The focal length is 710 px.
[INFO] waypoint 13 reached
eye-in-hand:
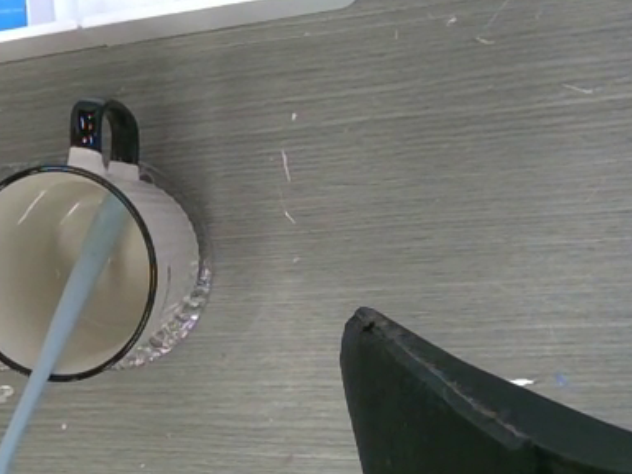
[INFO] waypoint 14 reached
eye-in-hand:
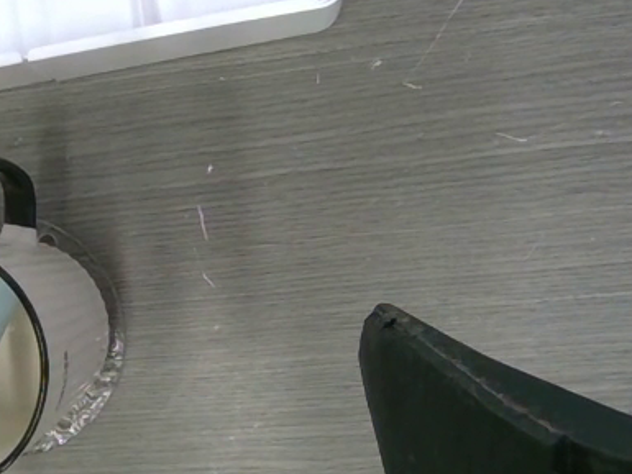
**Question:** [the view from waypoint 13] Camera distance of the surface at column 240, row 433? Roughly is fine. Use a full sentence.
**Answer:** Relative to the camera, the surface at column 240, row 433 sits at a depth of 38 cm.

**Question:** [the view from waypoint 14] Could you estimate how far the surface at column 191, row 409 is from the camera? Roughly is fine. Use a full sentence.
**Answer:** The estimated depth of the surface at column 191, row 409 from the camera is 33 cm.

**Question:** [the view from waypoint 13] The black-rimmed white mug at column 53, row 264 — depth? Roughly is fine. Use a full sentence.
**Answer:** The distance from the camera to the black-rimmed white mug at column 53, row 264 comes out to 33 cm.

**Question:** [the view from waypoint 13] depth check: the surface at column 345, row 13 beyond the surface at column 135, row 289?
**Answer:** yes

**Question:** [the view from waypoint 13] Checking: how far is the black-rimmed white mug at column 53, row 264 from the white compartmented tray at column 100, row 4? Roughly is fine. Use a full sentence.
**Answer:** A string stretched from the black-rimmed white mug at column 53, row 264 to the white compartmented tray at column 100, row 4 would measure 14 cm.

